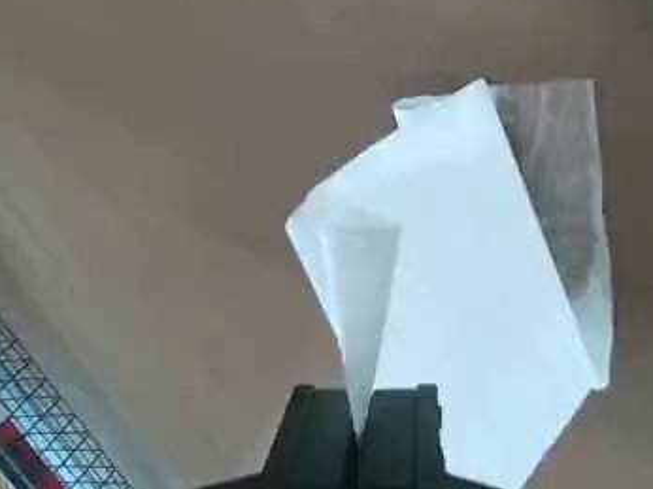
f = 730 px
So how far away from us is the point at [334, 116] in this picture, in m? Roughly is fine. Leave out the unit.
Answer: 0.25
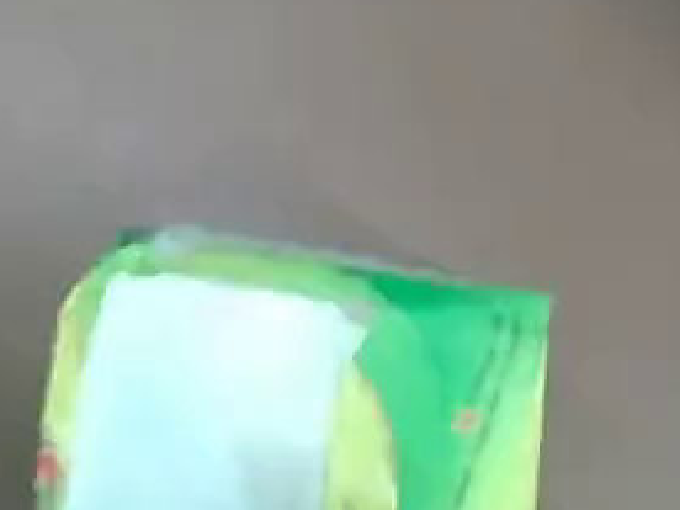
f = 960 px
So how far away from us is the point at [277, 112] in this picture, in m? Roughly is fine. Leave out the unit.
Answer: 0.26
